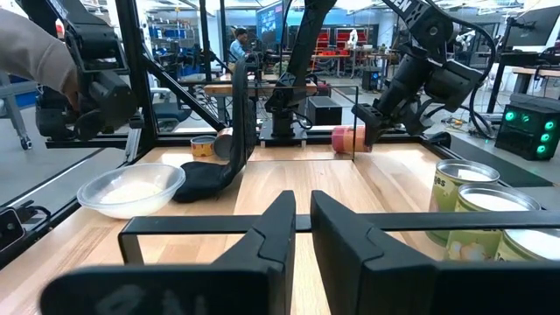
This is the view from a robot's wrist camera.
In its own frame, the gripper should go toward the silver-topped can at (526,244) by 183mm right and 85mm down.
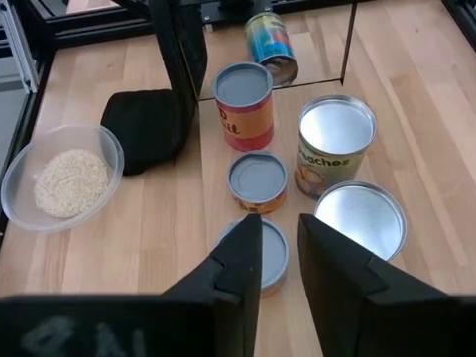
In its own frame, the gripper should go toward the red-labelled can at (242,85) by 17mm left and 27mm up.
